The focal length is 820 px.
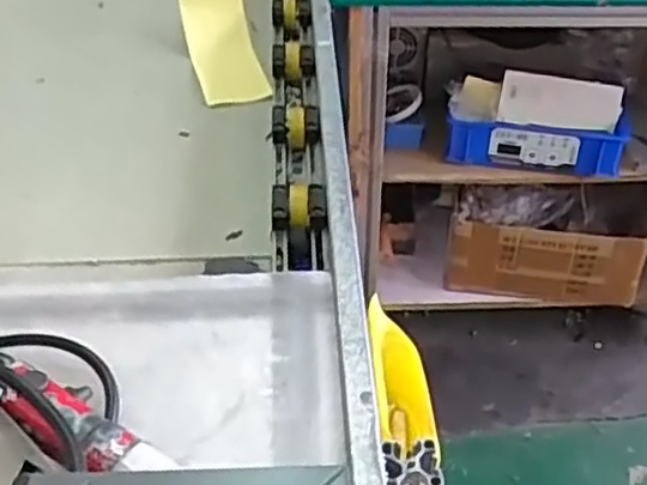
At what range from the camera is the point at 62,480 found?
1.150 feet

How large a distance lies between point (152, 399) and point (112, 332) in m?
0.07

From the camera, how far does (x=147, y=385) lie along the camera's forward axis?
0.59 metres

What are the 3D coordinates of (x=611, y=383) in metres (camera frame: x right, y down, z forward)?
(0.545, 0.268, 1.518)

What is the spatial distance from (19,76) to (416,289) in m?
0.79

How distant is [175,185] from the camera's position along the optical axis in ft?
2.95

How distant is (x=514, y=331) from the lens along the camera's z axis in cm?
157.5

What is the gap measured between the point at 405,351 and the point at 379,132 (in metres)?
0.61

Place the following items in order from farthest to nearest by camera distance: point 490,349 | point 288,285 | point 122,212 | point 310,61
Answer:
point 490,349 → point 310,61 → point 122,212 → point 288,285

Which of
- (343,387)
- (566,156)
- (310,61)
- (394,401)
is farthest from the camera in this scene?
(566,156)

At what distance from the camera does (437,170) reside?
136.8 cm

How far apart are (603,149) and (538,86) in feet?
0.50

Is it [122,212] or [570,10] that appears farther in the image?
[570,10]

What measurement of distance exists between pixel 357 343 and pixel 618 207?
0.99 m

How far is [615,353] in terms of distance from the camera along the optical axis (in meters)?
1.58

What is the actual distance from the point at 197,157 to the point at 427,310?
0.75m

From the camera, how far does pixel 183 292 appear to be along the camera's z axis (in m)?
0.66

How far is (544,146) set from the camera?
1.34 m

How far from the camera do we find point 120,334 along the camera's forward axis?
622mm

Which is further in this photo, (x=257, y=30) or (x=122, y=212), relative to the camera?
(x=257, y=30)

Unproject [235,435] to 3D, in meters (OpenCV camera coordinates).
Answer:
(-0.059, 0.129, 0.554)

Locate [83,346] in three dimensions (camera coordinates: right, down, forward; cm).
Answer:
(-17.3, 7.5, 60.5)

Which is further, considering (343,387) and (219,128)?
(219,128)
